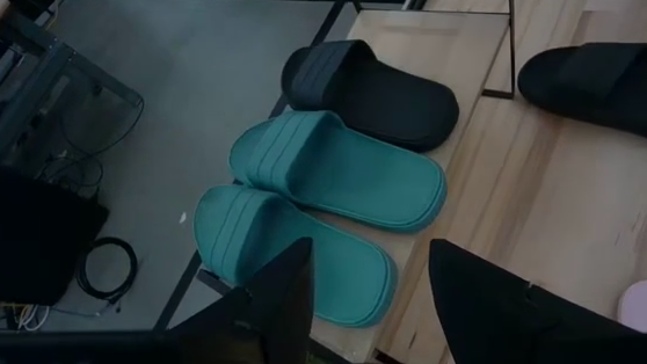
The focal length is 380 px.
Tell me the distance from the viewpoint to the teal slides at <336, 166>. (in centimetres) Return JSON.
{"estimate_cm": 40.1}
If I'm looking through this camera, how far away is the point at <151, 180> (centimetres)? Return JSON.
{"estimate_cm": 214.5}
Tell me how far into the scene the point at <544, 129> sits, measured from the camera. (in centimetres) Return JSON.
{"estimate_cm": 48.8}
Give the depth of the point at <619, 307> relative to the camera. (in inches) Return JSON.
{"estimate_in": 14.1}
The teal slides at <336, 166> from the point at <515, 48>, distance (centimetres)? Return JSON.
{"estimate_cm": 36.8}
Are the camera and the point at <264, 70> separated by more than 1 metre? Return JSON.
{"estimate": true}
